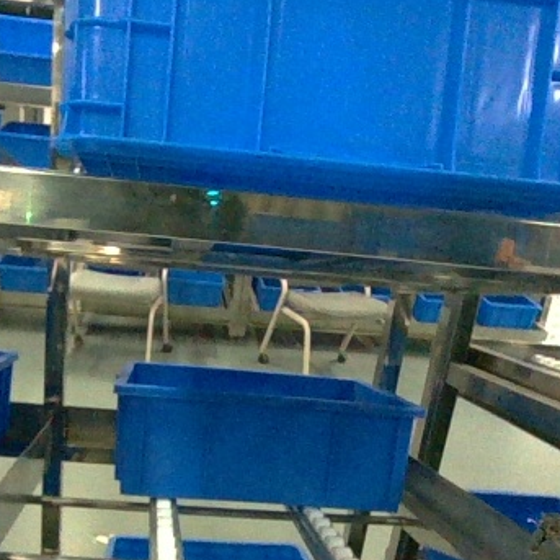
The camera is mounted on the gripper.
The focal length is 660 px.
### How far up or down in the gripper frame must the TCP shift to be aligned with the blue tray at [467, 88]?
0.6 inches up.

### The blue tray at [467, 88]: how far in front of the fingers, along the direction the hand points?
16.4 inches.

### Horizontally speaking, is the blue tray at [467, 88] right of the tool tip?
Yes.

